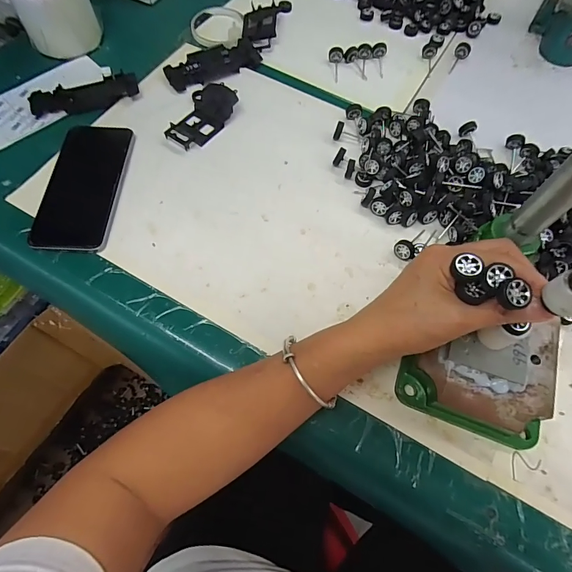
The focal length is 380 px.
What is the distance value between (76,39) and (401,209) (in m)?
0.46

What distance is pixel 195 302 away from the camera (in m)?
0.35

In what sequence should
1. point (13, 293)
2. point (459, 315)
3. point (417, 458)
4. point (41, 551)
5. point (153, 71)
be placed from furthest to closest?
point (13, 293), point (153, 71), point (417, 458), point (459, 315), point (41, 551)

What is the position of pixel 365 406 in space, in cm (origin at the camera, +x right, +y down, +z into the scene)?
(6.6, 10.1, 31.5)

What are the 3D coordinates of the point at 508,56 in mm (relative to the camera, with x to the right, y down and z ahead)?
(312, -322, 527)

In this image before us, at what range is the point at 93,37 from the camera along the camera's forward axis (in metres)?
0.49

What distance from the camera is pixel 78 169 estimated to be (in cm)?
40.1

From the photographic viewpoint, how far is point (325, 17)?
552 millimetres

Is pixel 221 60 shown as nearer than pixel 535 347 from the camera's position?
No

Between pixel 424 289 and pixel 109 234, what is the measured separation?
302mm

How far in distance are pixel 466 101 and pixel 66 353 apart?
848mm

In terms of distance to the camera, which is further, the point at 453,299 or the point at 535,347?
the point at 535,347

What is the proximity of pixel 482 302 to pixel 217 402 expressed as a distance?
19.3cm

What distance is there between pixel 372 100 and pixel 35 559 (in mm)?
526

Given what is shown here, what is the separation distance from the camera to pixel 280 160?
43.2cm

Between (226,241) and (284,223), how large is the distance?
0.207ft

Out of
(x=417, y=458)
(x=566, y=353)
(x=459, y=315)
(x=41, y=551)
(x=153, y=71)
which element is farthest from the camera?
(x=153, y=71)

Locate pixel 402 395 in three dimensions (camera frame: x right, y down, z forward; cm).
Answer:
(9.9, 9.3, 32.1)

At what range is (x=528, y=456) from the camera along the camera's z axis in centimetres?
30.7

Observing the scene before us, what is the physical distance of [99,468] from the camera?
247mm

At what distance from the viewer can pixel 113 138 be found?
0.42m

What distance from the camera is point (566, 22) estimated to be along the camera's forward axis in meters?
0.49

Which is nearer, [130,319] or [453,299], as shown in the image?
[453,299]
